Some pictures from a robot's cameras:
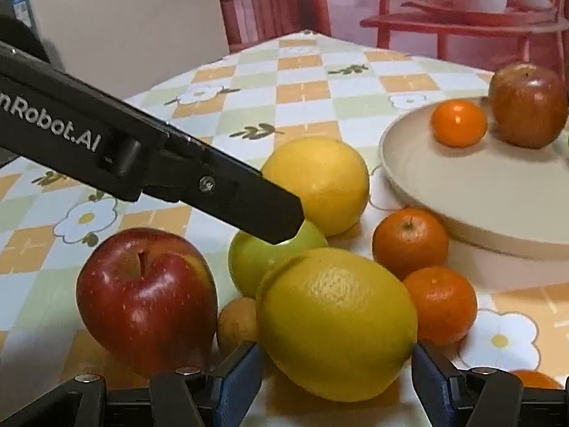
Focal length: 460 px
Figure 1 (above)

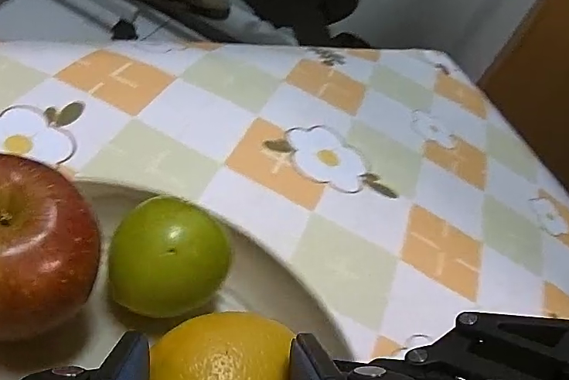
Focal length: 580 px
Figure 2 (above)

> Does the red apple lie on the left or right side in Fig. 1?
left
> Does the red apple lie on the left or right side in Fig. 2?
left
